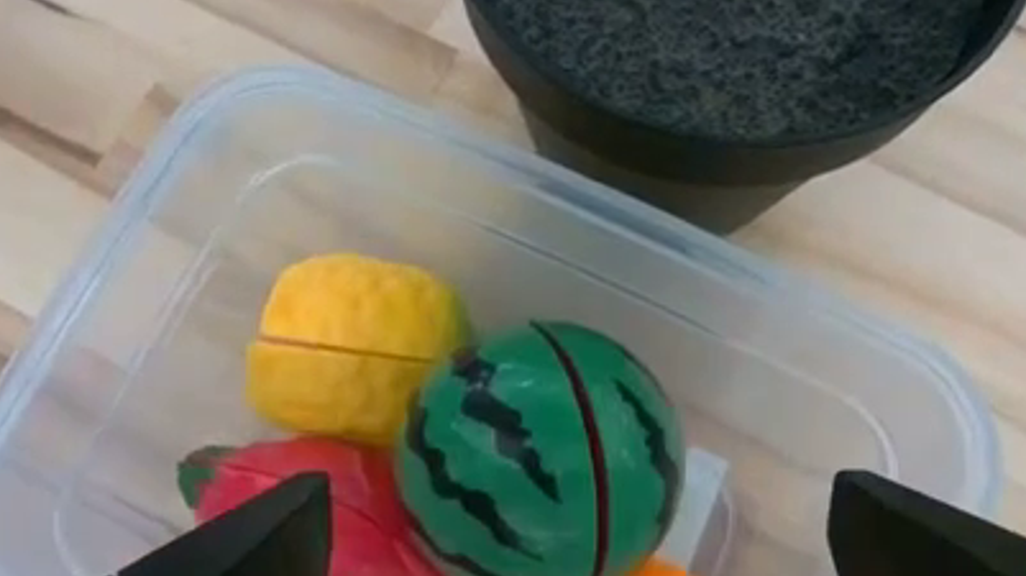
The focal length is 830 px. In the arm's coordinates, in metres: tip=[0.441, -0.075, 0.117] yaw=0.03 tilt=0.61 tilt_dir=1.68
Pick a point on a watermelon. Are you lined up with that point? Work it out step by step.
Watermelon: pixel (541, 459)
Going straight down, the gripper lands at: (586, 525)
Gap right in the image ≈ -0.009 m
Gap up in the image ≈ 0.012 m
Image right, in the arm's axes = (cos(yaw), sin(yaw)) = (cos(0.03), sin(0.03)) = (1.000, 0.030)
Image up, in the arm's axes = (-sin(yaw), cos(yaw)) = (-0.030, 1.000)
Move = gap right × image right + gap up × image up = -0.009 × (1.000, 0.030) + 0.012 × (-0.030, 1.000) = (-0.009, 0.012) m
New position = tip + move = (0.441, -0.075) + (-0.009, 0.012) = (0.432, -0.063) m
Distance to move = √((-0.009)² + 0.012²) = 0.015 m
Lined up (within 0.02 m)? 0.015 < 0.02, so yes
